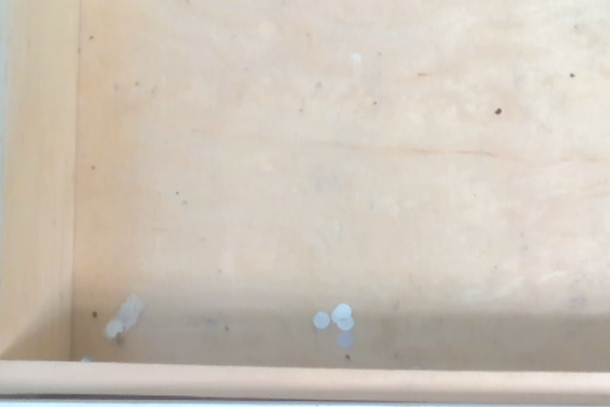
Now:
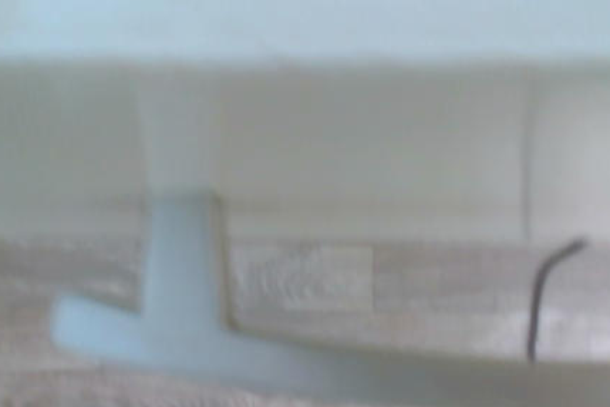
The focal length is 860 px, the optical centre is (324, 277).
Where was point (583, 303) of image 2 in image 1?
hidden
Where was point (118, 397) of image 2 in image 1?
out of view
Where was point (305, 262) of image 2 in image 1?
hidden
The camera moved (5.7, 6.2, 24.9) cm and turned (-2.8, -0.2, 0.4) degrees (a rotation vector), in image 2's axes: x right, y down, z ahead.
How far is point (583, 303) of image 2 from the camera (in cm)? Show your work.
Match in image 1: hidden, so can't triangulate
Estimated depth ≈ 87.3 cm
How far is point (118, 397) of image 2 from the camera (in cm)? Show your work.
Match in image 1: out of view, so can't triangulate
Estimated depth ≈ 87.6 cm
